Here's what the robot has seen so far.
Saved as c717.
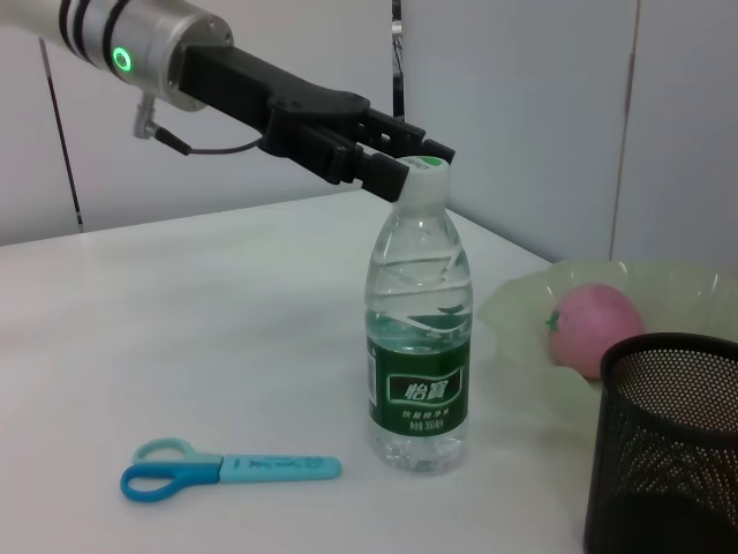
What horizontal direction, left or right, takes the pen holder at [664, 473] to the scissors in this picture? left
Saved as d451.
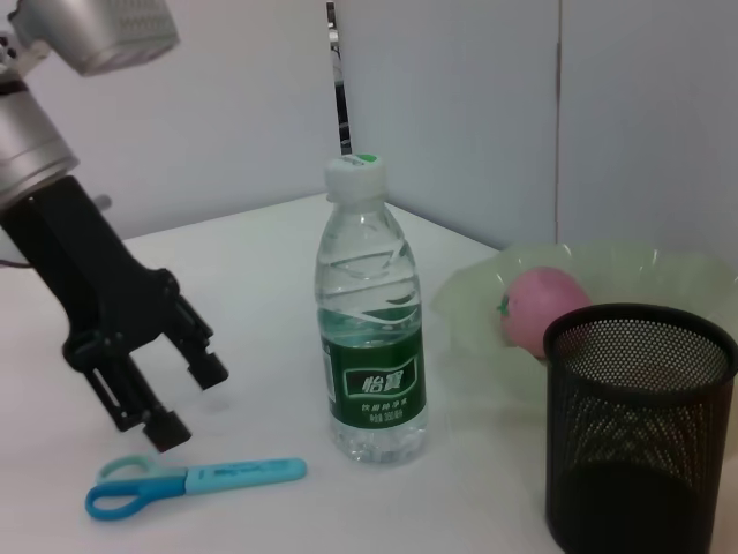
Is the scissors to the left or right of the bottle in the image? left
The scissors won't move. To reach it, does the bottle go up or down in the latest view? down
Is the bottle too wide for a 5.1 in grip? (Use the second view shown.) no
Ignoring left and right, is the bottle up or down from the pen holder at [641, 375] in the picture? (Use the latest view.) up
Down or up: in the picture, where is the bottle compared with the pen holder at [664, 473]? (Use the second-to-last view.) up
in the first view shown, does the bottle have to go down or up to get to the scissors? down
